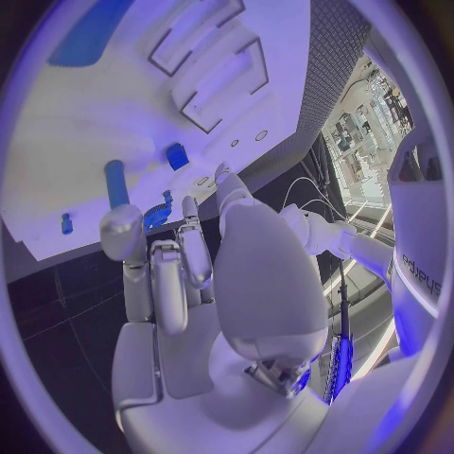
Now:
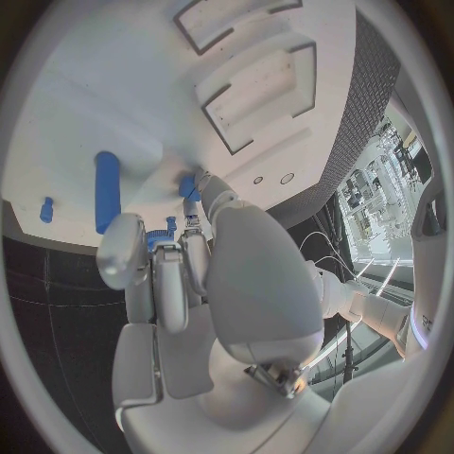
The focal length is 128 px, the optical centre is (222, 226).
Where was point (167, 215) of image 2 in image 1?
[164, 190]
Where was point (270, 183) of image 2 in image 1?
[245, 142]
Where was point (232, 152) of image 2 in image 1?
[207, 132]
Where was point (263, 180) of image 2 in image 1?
[239, 141]
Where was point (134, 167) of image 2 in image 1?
[135, 163]
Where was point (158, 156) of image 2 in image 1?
[151, 150]
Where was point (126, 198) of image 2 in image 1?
[131, 187]
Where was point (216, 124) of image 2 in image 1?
[191, 117]
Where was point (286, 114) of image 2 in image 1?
[245, 92]
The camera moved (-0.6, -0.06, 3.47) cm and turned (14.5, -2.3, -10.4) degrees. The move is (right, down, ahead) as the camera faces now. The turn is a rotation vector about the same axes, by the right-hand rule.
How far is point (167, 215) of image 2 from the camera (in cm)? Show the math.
In image 1: (164, 190)
Lens distortion: too large to triangulate
Estimated depth ≈ 16.8 cm
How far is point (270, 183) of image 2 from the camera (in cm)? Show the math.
In image 1: (245, 142)
Lens distortion: too large to triangulate
Estimated depth ≈ 16.1 cm
